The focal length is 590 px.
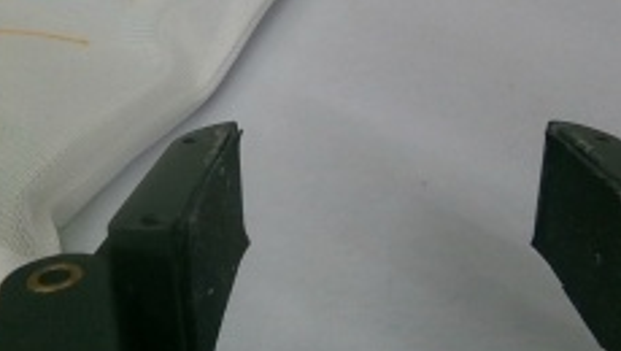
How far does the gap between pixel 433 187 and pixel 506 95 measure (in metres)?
0.031

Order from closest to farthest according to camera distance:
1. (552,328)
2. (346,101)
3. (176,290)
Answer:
(176,290)
(552,328)
(346,101)

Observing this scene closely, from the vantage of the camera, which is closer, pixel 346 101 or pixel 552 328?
pixel 552 328

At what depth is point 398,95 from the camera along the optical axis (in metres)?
0.151

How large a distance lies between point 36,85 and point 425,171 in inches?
4.49

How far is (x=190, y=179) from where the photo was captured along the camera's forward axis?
8.2 cm

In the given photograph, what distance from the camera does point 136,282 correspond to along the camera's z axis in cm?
7.3

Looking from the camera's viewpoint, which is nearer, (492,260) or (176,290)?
(176,290)

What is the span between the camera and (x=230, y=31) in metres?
0.169

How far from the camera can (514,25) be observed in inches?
5.94

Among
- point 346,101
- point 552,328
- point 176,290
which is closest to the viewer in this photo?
point 176,290

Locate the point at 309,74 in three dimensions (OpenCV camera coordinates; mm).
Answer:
(0, -28, 159)

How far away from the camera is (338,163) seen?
0.483ft

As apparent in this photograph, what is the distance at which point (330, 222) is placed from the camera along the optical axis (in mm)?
142

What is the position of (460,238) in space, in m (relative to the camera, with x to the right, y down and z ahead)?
(0.034, 0.014, 0.132)

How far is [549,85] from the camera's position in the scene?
0.142m

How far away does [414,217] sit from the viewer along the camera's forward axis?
13.7 cm

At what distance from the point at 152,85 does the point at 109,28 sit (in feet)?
0.094

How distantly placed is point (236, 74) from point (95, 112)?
4.0 centimetres

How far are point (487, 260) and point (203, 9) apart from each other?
108 mm

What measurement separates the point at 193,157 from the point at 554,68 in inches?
3.92

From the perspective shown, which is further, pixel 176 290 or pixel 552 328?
pixel 552 328

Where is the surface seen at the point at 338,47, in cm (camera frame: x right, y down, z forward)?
(0.8, -3.5, 16.0)
